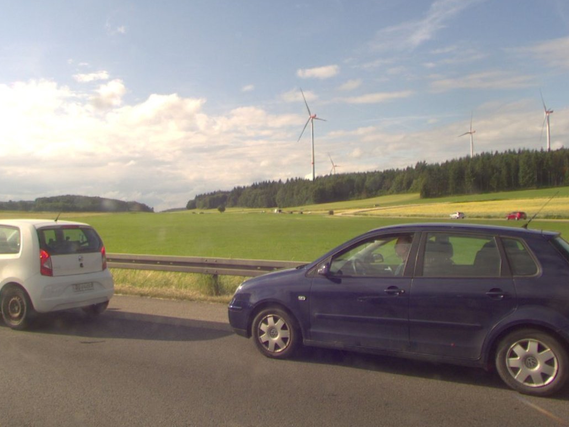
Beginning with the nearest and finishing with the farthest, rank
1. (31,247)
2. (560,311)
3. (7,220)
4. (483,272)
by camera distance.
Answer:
(560,311) → (483,272) → (31,247) → (7,220)

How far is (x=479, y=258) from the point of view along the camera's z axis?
232 inches

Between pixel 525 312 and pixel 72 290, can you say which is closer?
pixel 525 312

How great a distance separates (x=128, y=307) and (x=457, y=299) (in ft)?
18.9

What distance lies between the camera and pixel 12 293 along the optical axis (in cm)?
706

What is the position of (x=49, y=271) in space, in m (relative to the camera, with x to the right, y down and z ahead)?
(-3.20, 0.76, 7.12)

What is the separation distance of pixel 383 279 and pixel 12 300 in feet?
16.2

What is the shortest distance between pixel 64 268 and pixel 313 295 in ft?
12.3

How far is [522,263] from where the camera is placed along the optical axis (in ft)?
16.8

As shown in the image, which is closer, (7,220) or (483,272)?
(483,272)

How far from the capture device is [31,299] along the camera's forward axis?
6.89 m

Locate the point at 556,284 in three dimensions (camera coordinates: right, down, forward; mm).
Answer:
(2278, 578, 4812)

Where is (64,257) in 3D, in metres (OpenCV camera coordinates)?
(-3.09, 0.59, 7.37)

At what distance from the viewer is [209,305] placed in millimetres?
9448

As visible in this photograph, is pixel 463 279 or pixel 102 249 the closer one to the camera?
pixel 463 279

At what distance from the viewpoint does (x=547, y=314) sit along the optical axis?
4784 millimetres

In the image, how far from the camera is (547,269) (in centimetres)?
485

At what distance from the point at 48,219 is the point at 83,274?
1062 mm

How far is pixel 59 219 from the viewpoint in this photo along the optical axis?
8001mm

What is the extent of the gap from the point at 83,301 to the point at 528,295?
5667 millimetres

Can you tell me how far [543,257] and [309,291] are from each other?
7.03 feet

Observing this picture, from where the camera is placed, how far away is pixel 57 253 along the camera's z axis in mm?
7187

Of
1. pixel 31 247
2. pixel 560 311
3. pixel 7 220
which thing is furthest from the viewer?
pixel 7 220
